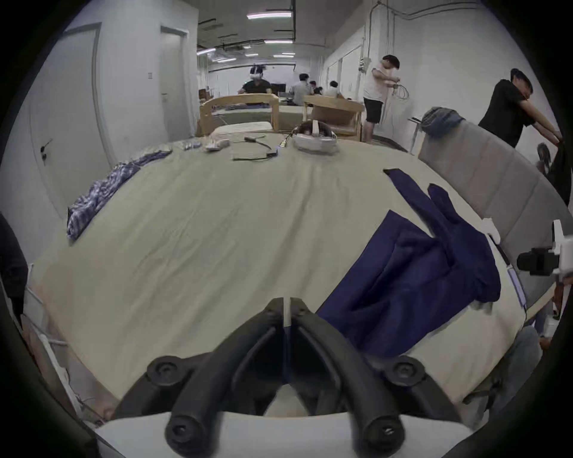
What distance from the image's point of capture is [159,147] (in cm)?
80.5

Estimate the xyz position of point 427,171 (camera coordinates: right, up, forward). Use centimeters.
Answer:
(76.9, 32.1, 68.2)

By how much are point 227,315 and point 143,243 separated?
0.809ft

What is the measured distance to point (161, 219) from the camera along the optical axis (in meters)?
0.323

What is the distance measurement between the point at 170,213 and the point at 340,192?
0.425 metres

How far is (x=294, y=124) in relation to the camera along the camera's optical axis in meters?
1.645

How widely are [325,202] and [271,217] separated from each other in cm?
13.1

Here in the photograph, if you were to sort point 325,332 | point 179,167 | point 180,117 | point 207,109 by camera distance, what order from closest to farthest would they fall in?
point 325,332 < point 179,167 < point 207,109 < point 180,117

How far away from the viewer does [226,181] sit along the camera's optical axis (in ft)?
1.434

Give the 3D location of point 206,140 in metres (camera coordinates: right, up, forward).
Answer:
(-0.446, 0.494, 0.794)

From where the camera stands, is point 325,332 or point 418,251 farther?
point 418,251

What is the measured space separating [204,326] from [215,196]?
0.300 m

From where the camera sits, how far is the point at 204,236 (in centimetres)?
29.5

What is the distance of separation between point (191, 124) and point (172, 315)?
3.777 metres

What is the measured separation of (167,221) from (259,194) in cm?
22.4

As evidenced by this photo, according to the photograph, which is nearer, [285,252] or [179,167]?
[285,252]

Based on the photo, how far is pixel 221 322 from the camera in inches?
7.48

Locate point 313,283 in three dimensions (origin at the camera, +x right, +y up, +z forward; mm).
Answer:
(39, -79, 238)

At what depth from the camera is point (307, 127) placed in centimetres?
69.2

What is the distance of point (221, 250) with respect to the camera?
272 mm

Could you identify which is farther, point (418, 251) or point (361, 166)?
point (361, 166)

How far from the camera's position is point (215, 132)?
3.416ft

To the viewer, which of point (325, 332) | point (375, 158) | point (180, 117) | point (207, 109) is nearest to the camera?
point (325, 332)
